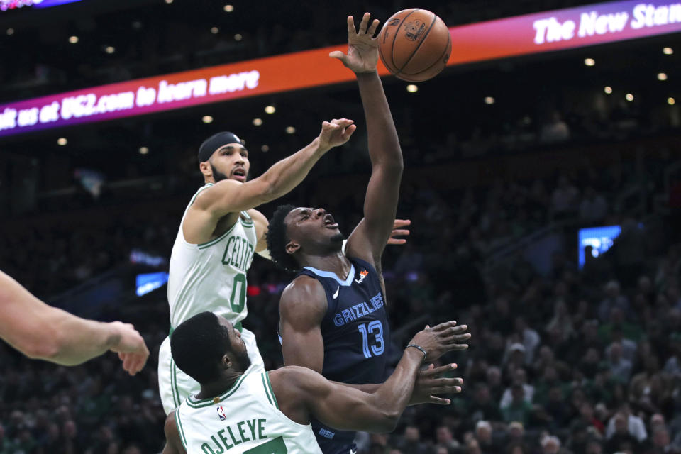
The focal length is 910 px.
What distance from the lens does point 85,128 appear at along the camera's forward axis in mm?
18422

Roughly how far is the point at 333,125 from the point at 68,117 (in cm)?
1444

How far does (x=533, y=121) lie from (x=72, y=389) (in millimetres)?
10831

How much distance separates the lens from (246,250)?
225 inches

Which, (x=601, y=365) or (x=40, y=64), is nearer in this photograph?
(x=601, y=365)

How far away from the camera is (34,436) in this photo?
46.6 ft

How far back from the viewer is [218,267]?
5.53 metres

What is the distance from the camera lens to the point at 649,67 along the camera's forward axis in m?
18.1

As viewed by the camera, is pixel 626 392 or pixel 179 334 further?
pixel 626 392

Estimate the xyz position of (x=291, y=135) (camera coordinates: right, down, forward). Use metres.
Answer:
(-1.19, -2.24, 22.34)

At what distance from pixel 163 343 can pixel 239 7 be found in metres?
16.5

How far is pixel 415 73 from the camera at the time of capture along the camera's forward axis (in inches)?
214

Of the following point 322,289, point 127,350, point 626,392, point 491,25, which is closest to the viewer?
point 127,350

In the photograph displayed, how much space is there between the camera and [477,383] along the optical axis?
11352 mm

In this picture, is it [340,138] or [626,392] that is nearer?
[340,138]

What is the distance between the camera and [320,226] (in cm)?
463

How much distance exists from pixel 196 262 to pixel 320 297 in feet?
4.75

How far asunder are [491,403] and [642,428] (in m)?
1.80

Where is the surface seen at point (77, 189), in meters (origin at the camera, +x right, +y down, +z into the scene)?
(-6.69, -0.97, 23.19)

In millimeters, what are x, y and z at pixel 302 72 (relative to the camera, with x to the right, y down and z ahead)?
(-668, -2730, 16047)

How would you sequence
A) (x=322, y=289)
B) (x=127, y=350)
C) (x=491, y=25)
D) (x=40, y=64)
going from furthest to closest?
(x=40, y=64), (x=491, y=25), (x=322, y=289), (x=127, y=350)

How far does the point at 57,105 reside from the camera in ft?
59.2

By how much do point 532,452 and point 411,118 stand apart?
12.3 m
